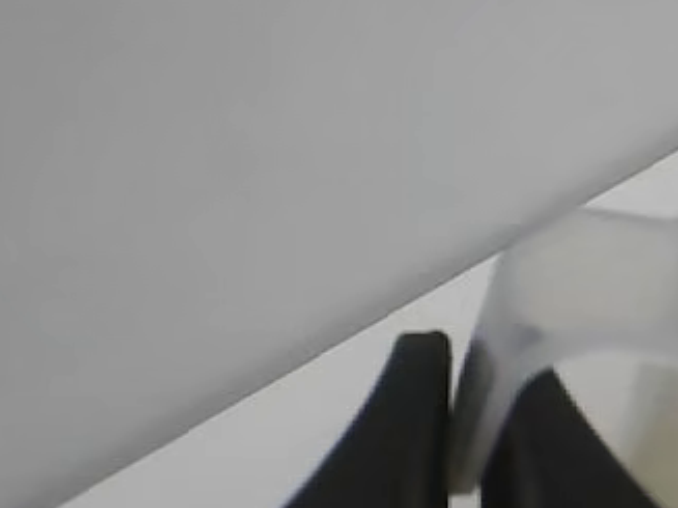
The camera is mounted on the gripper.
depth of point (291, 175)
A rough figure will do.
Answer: 17 inches
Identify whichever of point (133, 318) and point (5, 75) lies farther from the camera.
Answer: point (133, 318)
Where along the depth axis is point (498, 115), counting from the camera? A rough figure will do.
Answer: 18 inches
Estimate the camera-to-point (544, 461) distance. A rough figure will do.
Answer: 4 inches
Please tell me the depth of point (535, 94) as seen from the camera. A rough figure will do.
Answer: 18 inches
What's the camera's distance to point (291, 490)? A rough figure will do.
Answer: 15 inches
